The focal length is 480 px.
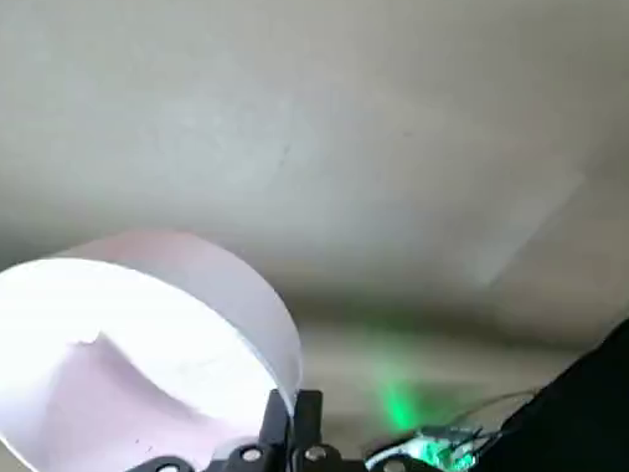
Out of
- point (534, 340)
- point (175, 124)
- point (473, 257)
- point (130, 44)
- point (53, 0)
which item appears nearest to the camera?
point (53, 0)

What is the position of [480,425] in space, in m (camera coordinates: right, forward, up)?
(0.307, 0.873, -0.350)

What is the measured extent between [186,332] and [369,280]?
34.3cm

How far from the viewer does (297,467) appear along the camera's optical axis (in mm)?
103

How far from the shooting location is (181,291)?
5.14 inches

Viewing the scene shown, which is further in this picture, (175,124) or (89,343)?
(175,124)

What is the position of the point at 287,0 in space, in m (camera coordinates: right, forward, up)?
(-0.018, 0.315, 0.154)

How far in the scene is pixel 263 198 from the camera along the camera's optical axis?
0.41m

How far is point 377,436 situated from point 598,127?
580 millimetres

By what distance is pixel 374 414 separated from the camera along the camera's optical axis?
0.73 meters

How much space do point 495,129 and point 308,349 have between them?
32.5cm

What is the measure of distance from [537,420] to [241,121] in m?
0.72

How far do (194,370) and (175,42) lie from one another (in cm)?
21.8

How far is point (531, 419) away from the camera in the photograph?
800 millimetres

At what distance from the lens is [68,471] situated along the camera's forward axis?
0.579ft

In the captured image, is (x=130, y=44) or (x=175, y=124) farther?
(x=175, y=124)

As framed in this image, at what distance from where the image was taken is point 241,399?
201mm

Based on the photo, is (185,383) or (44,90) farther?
(44,90)

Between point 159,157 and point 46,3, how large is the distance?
0.12 metres

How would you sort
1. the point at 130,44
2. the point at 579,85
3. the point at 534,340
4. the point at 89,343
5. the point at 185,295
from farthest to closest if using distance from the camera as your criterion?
the point at 534,340
the point at 579,85
the point at 130,44
the point at 89,343
the point at 185,295

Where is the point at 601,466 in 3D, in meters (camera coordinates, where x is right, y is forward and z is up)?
(0.429, 0.699, -0.345)

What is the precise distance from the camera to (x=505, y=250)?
545 mm

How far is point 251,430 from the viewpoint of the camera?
0.20 m
